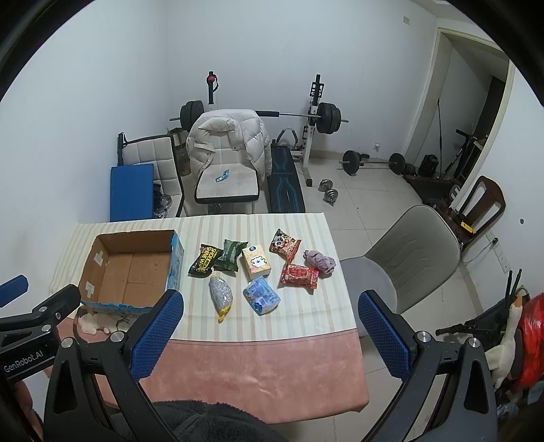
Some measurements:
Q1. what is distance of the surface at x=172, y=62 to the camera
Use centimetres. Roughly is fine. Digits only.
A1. 139

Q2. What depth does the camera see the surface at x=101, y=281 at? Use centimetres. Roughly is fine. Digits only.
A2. 54

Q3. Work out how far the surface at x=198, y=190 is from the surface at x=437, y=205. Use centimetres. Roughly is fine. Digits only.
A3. 238

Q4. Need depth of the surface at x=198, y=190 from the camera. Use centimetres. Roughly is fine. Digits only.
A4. 133

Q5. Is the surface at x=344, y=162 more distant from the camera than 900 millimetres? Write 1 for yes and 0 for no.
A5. 1

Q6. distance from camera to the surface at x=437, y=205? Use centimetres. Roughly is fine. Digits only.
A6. 178

